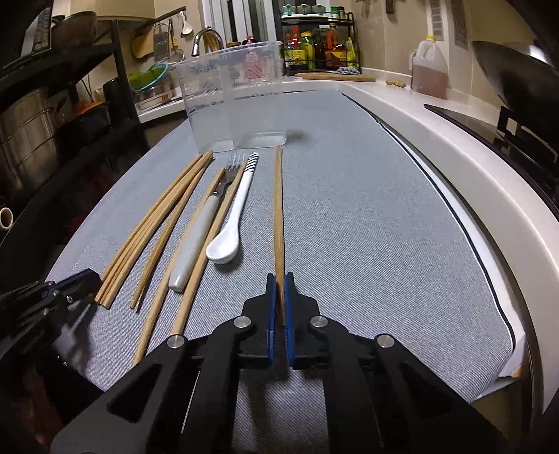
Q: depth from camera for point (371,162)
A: 23.2 centimetres
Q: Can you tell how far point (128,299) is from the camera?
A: 12.8 centimetres
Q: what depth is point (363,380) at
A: 4.8 centimetres
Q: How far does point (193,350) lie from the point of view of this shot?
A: 6.6 centimetres
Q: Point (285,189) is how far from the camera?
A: 20.8 centimetres
